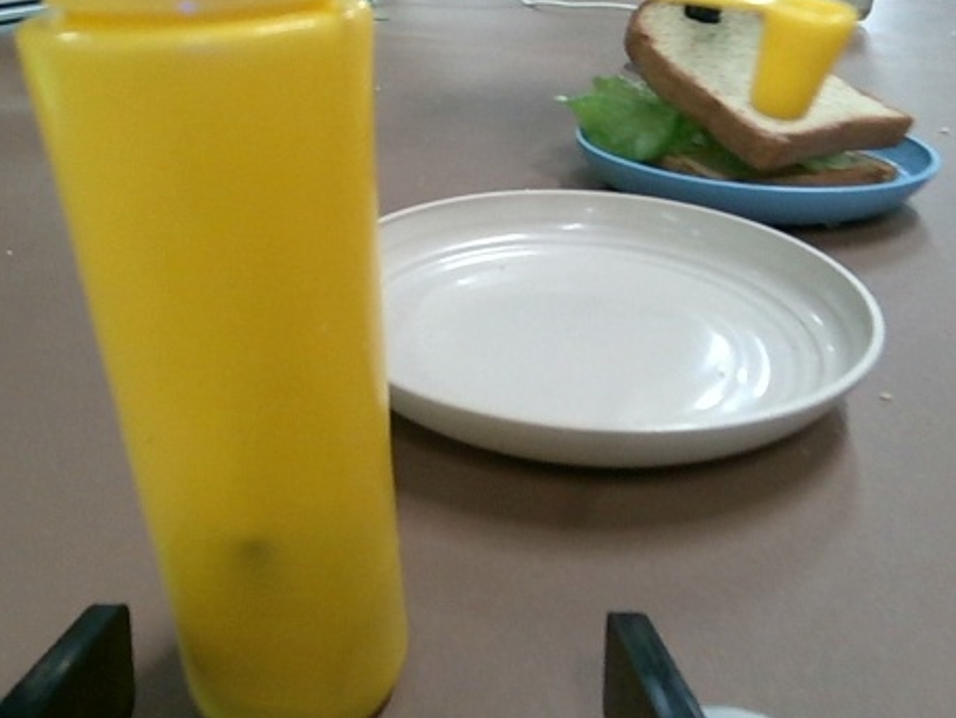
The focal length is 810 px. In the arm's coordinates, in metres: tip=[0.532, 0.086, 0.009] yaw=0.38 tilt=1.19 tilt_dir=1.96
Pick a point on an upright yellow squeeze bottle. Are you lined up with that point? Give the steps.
Upright yellow squeeze bottle: at (216, 289)
Where the gripper would land, going straight down: (375, 627)
Error right in the image ≈ -0.016 m
Error up in the image ≈ -0.018 m, ignoring height (the point only appears above the landing spot because of the viewpoint)
Image right, in the arm's axes = (cos(yaw), sin(yaw)) = (cos(0.38), sin(0.38)) = (0.929, 0.371)
Image up, in the arm's axes = (-sin(yaw), cos(yaw)) = (-0.371, 0.929)
Move = error right × image right + error up × image up = -0.016 × (0.929, 0.371) + (-0.018) × (-0.371, 0.929) = (-0.008, -0.023) m
Goal = tip + move = (0.532, 0.086) + (-0.008, -0.023) = (0.524, 0.063) m
Length of the move = √((-0.008)² + (-0.023)²) = 0.024 m
Lined up (within 0.02 m)? 0.024 ≥ 0.02, so no
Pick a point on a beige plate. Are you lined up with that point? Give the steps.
Beige plate: at (623, 320)
Where the gripper would land, going straight down: (375, 627)
Error right in the image ≈ 0.087 m
Error up in the image ≈ 0.160 m
Image right, in the arm's axes = (cos(yaw), sin(yaw)) = (cos(0.38), sin(0.38)) = (0.929, 0.371)
Image up, in the arm's axes = (-sin(yaw), cos(yaw)) = (-0.371, 0.929)
Move = error right × image right + error up × image up = 0.087 × (0.929, 0.371) + 0.160 × (-0.371, 0.929) = (0.021, 0.181) m
Goal = tip + move = (0.532, 0.086) + (0.021, 0.181) = (0.553, 0.267) m
Length of the move = √(0.021² + 0.181²) = 0.182 m
Lined up (within 0.02 m)? 0.182 ≥ 0.02, so no
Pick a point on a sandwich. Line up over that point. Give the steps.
Sandwich: at (721, 80)
Where the gripper would land, going straight down: (375, 627)
Error right in the image ≈ 0.168 m
Error up in the image ≈ 0.318 m
Image right, in the arm's axes = (cos(yaw), sin(yaw)) = (cos(0.38), sin(0.38)) = (0.929, 0.371)
Image up, in the arm's axes = (-sin(yaw), cos(yaw)) = (-0.371, 0.929)
Move = error right × image right + error up × image up = 0.168 × (0.929, 0.371) + 0.318 × (-0.371, 0.929) = (0.038, 0.358) m
Goal = tip + move = (0.532, 0.086) + (0.038, 0.358) = (0.570, 0.444) m
Length of the move = √(0.038² + 0.358²) = 0.360 m
Lined up before moving (within 0.02 m)? 0.360 ≥ 0.02, so no
